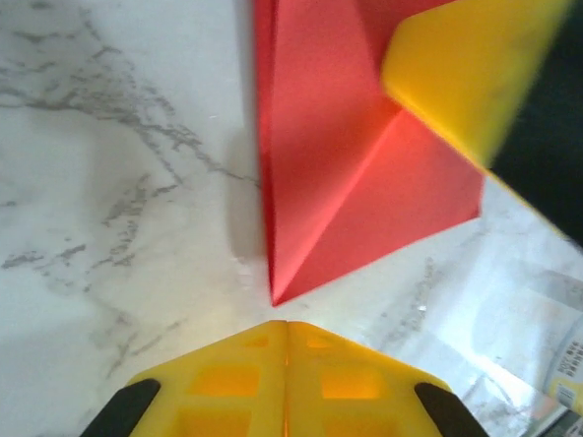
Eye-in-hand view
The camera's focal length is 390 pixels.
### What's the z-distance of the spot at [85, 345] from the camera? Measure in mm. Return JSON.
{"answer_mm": 75}

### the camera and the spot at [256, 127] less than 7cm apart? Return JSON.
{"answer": false}

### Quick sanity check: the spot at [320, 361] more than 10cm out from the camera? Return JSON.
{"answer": false}

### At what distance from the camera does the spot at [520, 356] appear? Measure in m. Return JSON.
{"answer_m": 0.242}

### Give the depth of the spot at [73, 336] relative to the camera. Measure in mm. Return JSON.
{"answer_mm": 74}

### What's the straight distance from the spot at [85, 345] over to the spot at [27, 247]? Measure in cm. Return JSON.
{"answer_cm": 2.4}

